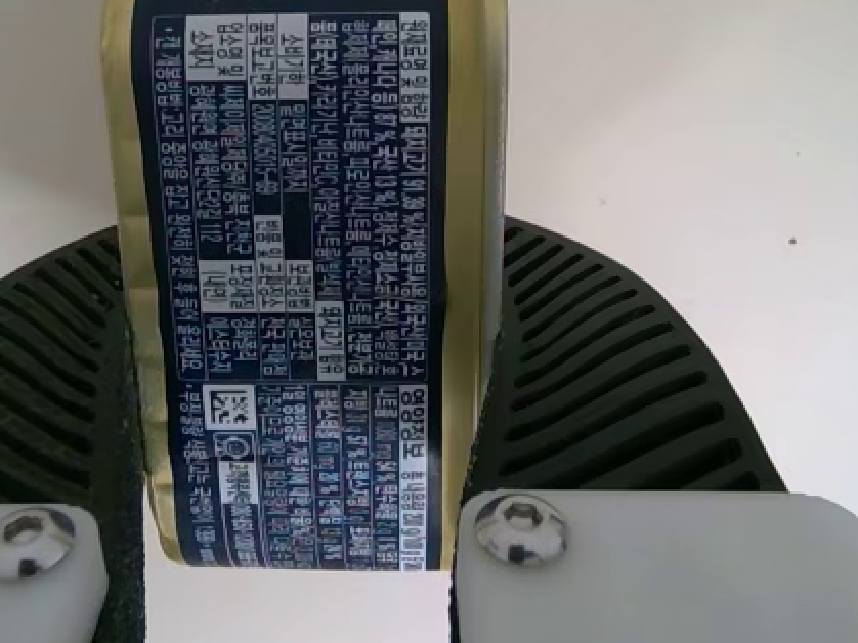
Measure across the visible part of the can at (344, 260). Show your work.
Physical size ~ 4.6 cm
Endpoints: (124, 279), (499, 248)
Size in pixels = sqrt((499 - 124)**2 + (279 - 248)**2) = 376 px
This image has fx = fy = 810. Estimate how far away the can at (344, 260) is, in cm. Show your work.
Distance from the camera = focal length * physical size / size in pixels = 810 * 4.6 / 376 = 9.9 cm
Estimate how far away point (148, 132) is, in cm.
9.4
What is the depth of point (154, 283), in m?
0.099
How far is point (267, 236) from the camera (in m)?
0.097
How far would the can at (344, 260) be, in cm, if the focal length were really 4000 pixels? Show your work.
Distance from the camera = focal length * physical size / size in pixels = 4000 * 4.6 / 376 = 48.9 cm
